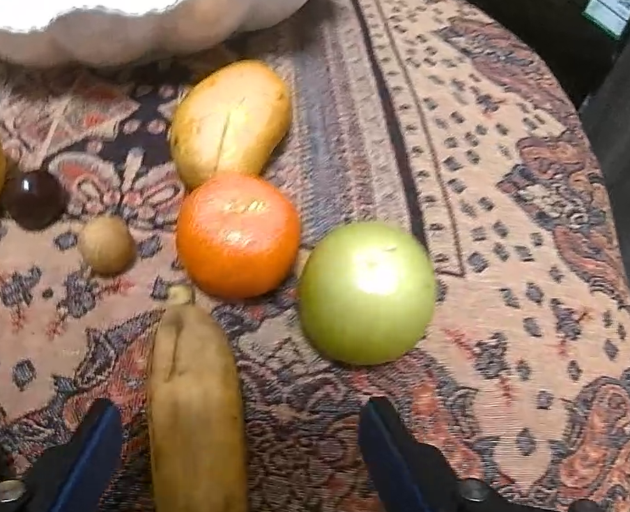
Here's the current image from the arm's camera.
Find which of the surface at 51,162 and the banana at 196,437 lies farther from the camera.
(1) the banana at 196,437
(2) the surface at 51,162
2
What's the distance between the banana at 196,437 and the surface at 31,240?
(1) 0.09 meters
(2) 0.12 meters
(3) 0.06 meters
2
how far away is the surface at 550,229 from the camera in this shot
(1) 0.21 meters
(2) 0.34 meters
1
At what distance from the camera does the surface at 31,240 appear?
(1) 0.16 meters
(2) 0.08 meters
1
